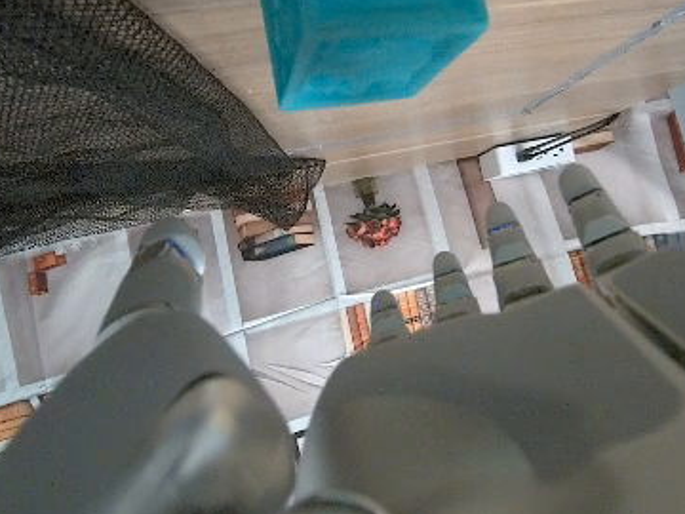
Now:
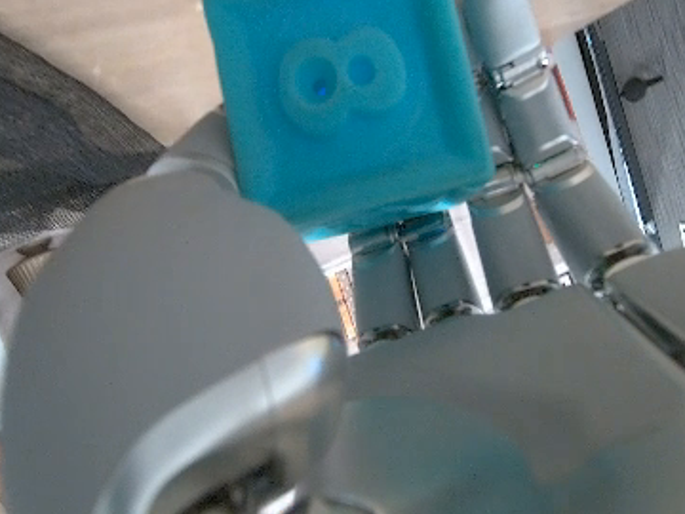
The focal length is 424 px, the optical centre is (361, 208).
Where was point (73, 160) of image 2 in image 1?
[217, 156]
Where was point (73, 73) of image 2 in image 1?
[234, 92]
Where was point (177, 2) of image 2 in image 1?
hidden
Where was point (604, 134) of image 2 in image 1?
out of view
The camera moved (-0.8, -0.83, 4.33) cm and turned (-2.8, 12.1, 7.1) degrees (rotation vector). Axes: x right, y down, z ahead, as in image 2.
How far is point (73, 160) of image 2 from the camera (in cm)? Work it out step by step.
In image 1: (217, 156)
Lens distortion: small
With the camera's turn undone = (217, 156) rotated by (2.8, -12.1, -7.1) degrees = (99, 154)
Disparity in x = 99 - 73 = 26 px
Pixels from centre = 99 - 361 = -262 px
Depth = (focal length * move right - pixels from centre * move ahead) / disparity = (424 * (-0.8) - (-262) * 4.33) / 26 = (-339.2 - (-1134.46)) / 26 = 795.26 / 26 = 30.6 cm
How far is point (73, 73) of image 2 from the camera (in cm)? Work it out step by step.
In image 1: (234, 92)
Lens distortion: small, but non-square pixels can throw off triangulation
Estimated depth: about 20.1 cm
